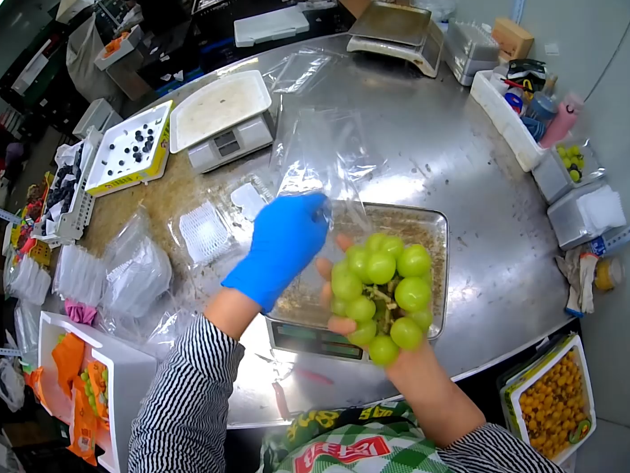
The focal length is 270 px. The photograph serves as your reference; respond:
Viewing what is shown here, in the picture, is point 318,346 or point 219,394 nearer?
point 219,394

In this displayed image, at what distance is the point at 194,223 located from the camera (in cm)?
67.8

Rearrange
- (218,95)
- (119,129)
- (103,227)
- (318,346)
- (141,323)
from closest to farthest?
(318,346)
(141,323)
(218,95)
(103,227)
(119,129)

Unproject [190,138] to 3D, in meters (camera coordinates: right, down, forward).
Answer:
(-0.338, -0.271, 0.657)

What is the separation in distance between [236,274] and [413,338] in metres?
0.18

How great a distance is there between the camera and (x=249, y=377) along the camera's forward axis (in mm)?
553

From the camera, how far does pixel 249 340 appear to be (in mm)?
586

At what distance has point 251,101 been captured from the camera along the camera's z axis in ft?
2.17

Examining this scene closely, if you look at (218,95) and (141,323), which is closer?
(141,323)

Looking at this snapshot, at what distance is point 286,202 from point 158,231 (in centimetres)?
62.8

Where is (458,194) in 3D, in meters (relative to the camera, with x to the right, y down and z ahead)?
(0.360, -0.110, 0.620)

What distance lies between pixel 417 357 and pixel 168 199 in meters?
0.78

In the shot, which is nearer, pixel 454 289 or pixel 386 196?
pixel 454 289

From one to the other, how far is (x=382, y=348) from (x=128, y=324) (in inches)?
30.19

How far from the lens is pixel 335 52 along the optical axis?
33.74 inches

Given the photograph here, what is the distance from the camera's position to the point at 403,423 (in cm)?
38.7

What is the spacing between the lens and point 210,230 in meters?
0.67

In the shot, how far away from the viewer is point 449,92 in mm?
738

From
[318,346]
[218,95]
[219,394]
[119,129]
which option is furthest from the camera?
[119,129]

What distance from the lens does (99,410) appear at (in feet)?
1.53

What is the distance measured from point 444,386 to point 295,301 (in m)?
0.30

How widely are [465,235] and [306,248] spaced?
1.578 ft

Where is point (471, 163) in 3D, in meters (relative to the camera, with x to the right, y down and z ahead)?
(0.420, -0.203, 0.637)
